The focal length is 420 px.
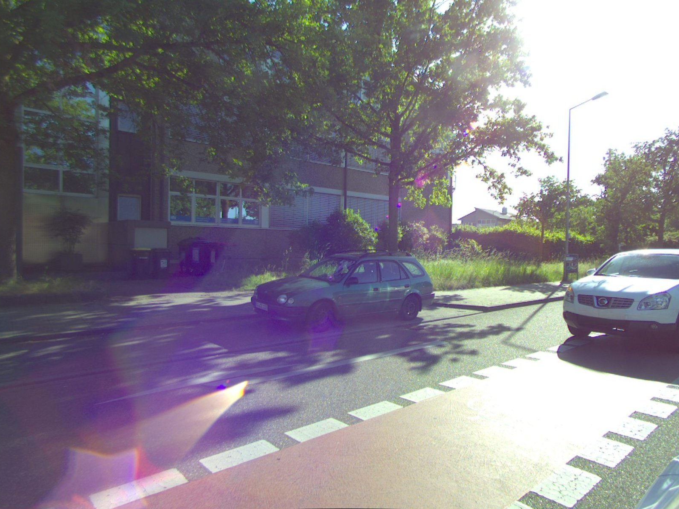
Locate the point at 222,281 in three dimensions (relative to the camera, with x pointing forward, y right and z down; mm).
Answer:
(13096, -3602, 798)

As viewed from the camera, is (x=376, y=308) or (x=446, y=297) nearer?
(x=376, y=308)

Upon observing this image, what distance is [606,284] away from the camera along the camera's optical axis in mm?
6881

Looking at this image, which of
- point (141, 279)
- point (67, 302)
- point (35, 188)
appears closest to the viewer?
point (67, 302)

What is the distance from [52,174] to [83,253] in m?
3.61

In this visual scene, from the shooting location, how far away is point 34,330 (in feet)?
22.2

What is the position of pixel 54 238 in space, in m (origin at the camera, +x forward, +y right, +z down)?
(16.18, -10.77, -0.60)

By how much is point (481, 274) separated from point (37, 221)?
17171 mm

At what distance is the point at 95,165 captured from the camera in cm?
1718

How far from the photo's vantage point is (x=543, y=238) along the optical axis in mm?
24241

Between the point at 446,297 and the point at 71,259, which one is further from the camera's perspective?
the point at 71,259

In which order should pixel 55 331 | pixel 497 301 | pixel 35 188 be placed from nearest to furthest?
pixel 55 331 < pixel 497 301 < pixel 35 188

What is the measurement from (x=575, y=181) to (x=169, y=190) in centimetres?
2173

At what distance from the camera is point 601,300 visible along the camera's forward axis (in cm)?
680

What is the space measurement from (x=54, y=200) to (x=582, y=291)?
17.6 m

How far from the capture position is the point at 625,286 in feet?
21.9

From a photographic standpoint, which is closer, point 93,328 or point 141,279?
point 93,328

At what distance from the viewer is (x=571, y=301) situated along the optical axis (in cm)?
734

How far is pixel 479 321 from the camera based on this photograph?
9039mm

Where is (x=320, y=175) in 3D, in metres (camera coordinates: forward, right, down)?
(24.13, -1.06, -4.36)

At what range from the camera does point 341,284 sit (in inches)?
318

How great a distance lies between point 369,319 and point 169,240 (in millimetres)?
13114

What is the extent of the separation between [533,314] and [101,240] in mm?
16055
